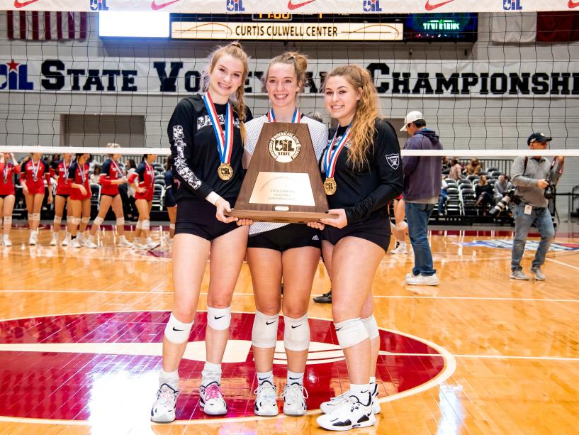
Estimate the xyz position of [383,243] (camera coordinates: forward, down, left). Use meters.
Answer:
(2.95, 0.12, -0.43)

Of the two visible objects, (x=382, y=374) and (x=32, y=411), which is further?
(x=382, y=374)

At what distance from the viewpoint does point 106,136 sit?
18.3 m

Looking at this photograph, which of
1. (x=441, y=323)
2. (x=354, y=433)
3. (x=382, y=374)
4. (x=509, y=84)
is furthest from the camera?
(x=509, y=84)

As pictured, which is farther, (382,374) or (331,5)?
(331,5)

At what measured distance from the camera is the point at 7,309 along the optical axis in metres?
5.41

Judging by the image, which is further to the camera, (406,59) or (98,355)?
(406,59)

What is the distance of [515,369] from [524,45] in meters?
15.6

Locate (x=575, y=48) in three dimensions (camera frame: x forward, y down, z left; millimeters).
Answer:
(17526, -4565, -7748)

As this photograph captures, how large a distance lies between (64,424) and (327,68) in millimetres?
15110

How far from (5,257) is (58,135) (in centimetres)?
1027

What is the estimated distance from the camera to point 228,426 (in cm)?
285

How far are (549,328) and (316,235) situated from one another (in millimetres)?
2843

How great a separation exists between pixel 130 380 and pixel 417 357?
1.77 metres

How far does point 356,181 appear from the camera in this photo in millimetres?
2920

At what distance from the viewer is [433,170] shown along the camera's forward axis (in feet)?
22.2

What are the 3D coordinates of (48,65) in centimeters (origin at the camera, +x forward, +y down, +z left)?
(1708, -403, 641)

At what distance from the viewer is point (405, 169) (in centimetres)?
689

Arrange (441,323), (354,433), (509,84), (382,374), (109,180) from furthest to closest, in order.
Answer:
(509,84), (109,180), (441,323), (382,374), (354,433)

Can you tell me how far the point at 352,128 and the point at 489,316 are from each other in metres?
3.14

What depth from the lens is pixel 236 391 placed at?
11.0 ft

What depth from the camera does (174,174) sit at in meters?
3.05

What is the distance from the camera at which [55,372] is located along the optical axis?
3597mm
